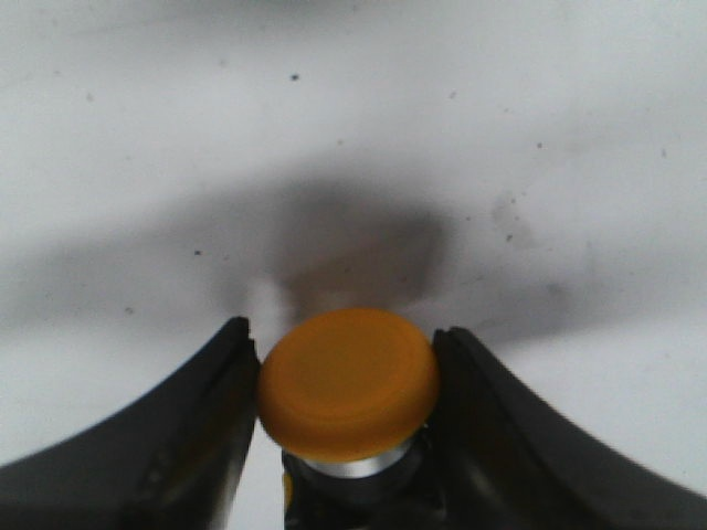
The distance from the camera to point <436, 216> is 0.125 metres.
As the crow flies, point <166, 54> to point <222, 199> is 0.031 metres.
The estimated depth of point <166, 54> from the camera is 0.105 metres.
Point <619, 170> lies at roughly 0.125 metres from the camera.
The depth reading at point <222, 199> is 0.118 metres.
